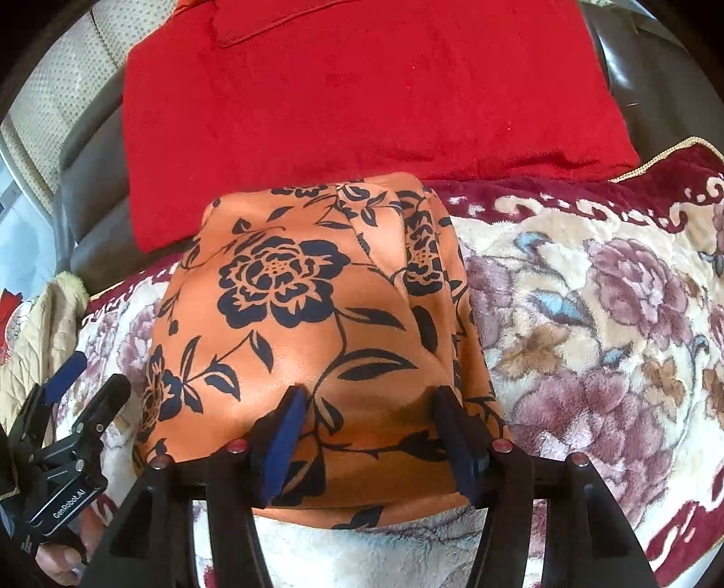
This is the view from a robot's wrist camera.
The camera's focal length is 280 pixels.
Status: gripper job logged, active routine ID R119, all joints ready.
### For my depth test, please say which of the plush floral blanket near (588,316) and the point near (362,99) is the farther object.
point near (362,99)

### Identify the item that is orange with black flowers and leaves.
It is a folded piece of smooth fabric, possibly a garment.

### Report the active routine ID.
R119

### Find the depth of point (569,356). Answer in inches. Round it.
5

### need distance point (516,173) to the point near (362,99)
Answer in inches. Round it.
7

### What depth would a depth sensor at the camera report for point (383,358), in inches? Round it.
4

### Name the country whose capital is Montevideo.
Montevideo is the capital of Uruguay.

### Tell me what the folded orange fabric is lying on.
A plush floral blanket

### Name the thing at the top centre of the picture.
A plain red cloth

